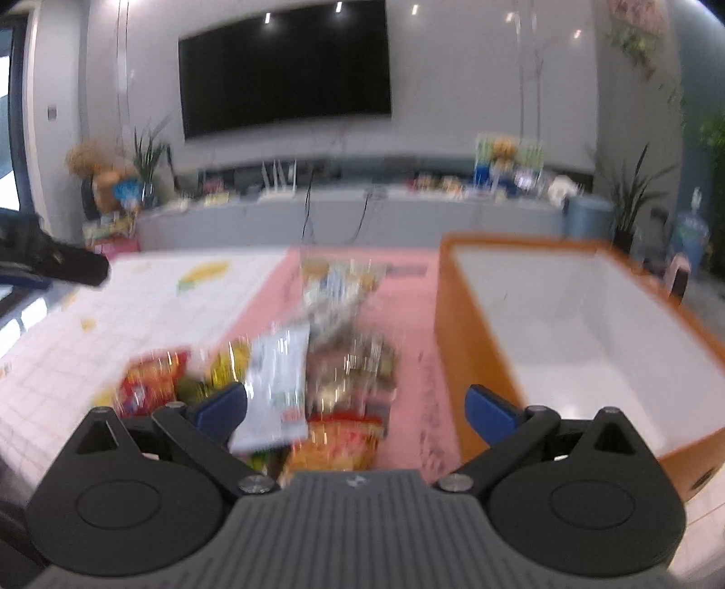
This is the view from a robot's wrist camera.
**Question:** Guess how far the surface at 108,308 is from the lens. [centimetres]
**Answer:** In this image, the depth of the surface at 108,308 is roughly 47.2 cm.

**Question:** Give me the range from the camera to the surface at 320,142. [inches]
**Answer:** From the viewpoint of this photo, the surface at 320,142 is 63.6 in away.

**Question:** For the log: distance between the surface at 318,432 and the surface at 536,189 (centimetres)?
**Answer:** Straight-line distance, the surface at 318,432 to the surface at 536,189: 164.9 cm.

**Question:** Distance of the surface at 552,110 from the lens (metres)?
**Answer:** Looking through the camera, the surface at 552,110 is about 1.323 m away.

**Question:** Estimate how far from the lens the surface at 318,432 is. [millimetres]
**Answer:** Seen from the camera, the surface at 318,432 lies at a depth of 221 mm.

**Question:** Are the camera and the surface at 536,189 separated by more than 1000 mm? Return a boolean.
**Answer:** true

